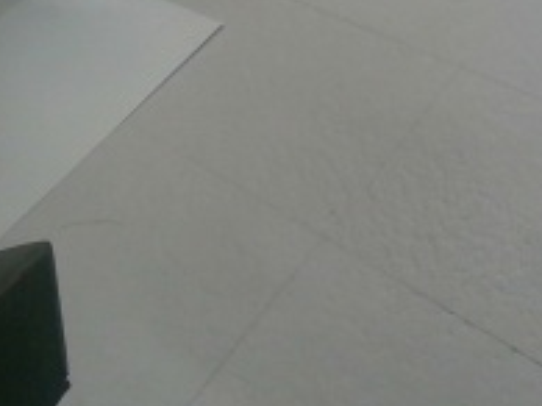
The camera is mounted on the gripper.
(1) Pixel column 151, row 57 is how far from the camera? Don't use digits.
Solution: Two hundred sixty-five millimetres
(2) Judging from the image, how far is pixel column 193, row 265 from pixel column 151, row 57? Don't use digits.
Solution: One hundred six millimetres
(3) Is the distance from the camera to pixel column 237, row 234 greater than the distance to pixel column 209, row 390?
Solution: Yes
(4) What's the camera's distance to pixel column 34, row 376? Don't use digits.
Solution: Seventy-nine millimetres
